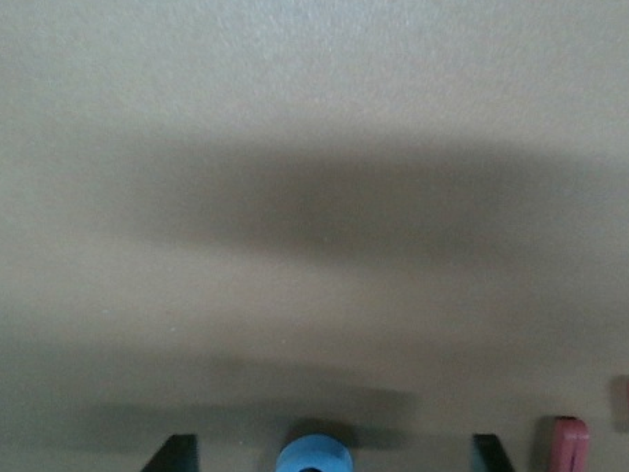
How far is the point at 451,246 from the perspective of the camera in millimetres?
151

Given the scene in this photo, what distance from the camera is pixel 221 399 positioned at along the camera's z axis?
16.8 cm

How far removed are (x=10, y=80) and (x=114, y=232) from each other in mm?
46

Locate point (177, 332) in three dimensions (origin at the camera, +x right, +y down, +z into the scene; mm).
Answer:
(-40, 29, 163)

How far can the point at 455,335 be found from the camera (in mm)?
158

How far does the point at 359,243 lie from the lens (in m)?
0.152

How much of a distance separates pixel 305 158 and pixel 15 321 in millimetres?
99

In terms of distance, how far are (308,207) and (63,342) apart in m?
0.084

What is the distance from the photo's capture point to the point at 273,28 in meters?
0.138

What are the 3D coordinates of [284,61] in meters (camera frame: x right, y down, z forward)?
(-0.007, -0.045, 0.140)

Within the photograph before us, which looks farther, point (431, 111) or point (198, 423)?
point (198, 423)

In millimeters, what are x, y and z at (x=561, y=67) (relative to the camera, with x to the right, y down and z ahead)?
(66, -45, 136)

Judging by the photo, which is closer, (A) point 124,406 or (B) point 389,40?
(B) point 389,40

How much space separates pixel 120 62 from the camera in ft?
0.468

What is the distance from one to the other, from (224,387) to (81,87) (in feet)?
0.309

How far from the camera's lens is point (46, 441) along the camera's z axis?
0.175 m

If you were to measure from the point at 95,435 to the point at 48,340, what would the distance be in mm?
35

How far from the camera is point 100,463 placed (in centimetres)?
17.6

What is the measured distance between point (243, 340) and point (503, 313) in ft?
0.258

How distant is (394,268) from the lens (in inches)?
6.05
